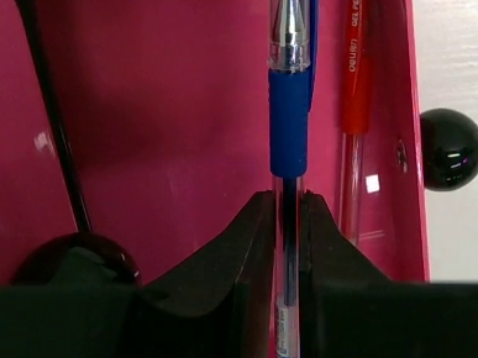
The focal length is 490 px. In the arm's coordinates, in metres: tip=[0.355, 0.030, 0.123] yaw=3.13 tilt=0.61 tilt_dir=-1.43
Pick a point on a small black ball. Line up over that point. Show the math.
Small black ball: at (452, 148)
Where the gripper would land: (285, 202)
Offset right in the image ≈ 0.055 m
Offset up in the image ≈ 0.010 m
Image right, in the arm's axes = (cos(yaw), sin(yaw)) = (cos(3.13), sin(3.13)) = (-1.000, 0.012)
Image up, in the arm's axes = (-sin(yaw), cos(yaw)) = (-0.012, -1.000)
Move = offset right * image right + offset up * image up = 0.055 * (-1.000, 0.012) + 0.010 * (-0.012, -1.000) = (-0.055, -0.009) m
New position = tip + move = (0.355, 0.030) + (-0.055, -0.009) = (0.300, 0.021) m
Length of the move = sqrt((-0.055)^2 + (-0.009)^2) = 0.056 m
Lined up already (within 0.02 m)? 0.056 >= 0.02, so no
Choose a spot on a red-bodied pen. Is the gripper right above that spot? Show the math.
Red-bodied pen: at (355, 80)
Where the gripper would land: (285, 202)
Offset right in the image ≈ 0.021 m
Offset up in the image ≈ 0.032 m
Image right, in the arm's axes = (cos(yaw), sin(yaw)) = (cos(3.13), sin(3.13)) = (-1.000, 0.012)
Image up, in the arm's axes = (-sin(yaw), cos(yaw)) = (-0.012, -1.000)
Move = offset right * image right + offset up * image up = 0.021 * (-1.000, 0.012) + 0.032 * (-0.012, -1.000) = (-0.021, -0.032) m
New position = tip + move = (0.355, 0.030) + (-0.021, -0.032) = (0.334, -0.002) m
Length of the move = sqrt((-0.021)^2 + (-0.032)^2) = 0.038 m
Lined up (within 0.02 m)? 0.038 >= 0.02, so no
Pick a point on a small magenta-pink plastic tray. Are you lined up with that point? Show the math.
Small magenta-pink plastic tray: at (156, 68)
Where the gripper would land: (285, 202)
Offset right in the image ≈ -0.051 m
Offset up in the image ≈ 0.036 m
Image right, in the arm's axes = (cos(yaw), sin(yaw)) = (cos(3.13), sin(3.13)) = (-1.000, 0.012)
Image up, in the arm's axes = (-sin(yaw), cos(yaw)) = (-0.012, -1.000)
Move = offset right * image right + offset up * image up = -0.051 * (-1.000, 0.012) + 0.036 * (-0.012, -1.000) = (0.051, -0.037) m
New position = tip + move = (0.355, 0.030) + (0.051, -0.037) = (0.406, -0.007) m
Length of the move = sqrt(0.051^2 + (-0.037)^2) = 0.063 m
Lined up (within 0.02 m)? 0.063 >= 0.02, so no
